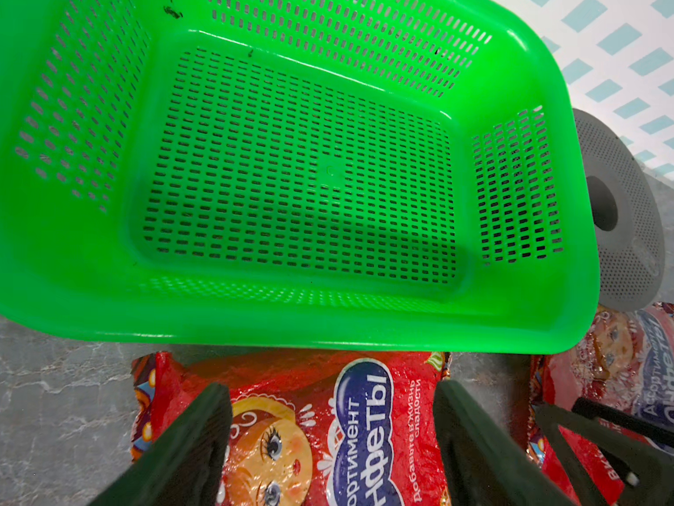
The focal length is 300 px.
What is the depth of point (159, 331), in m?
0.126
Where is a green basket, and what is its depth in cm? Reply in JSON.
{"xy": [266, 161], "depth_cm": 25.3}
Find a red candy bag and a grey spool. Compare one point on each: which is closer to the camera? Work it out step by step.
Red candy bag: pixel (333, 429), depth ~ 18.2 cm
Grey spool: pixel (627, 222), depth ~ 30.3 cm
Comparison: 18.2 < 30.3
Closer: red candy bag
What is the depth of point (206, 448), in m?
0.079
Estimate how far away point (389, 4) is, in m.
0.244
